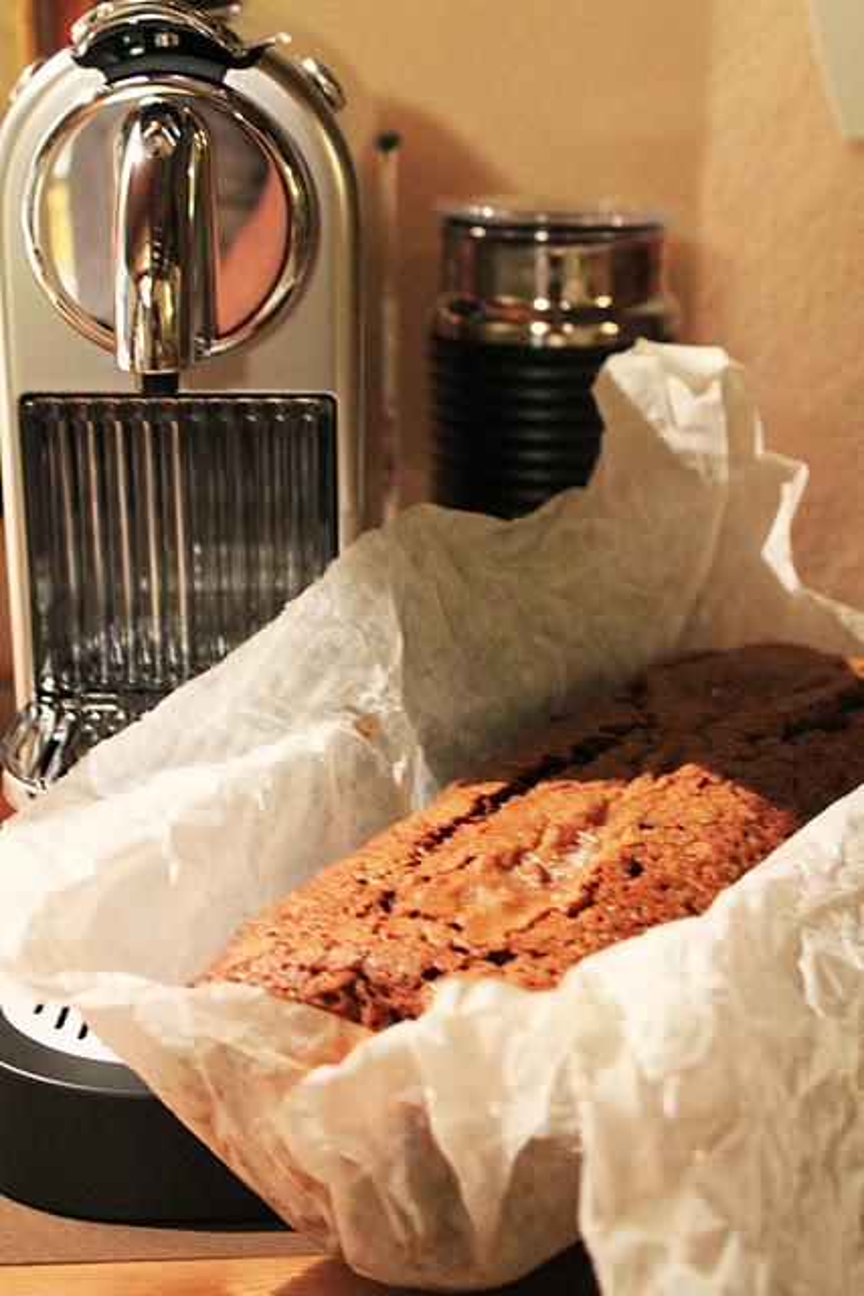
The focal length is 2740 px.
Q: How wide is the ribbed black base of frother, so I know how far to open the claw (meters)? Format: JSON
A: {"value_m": 0.094}
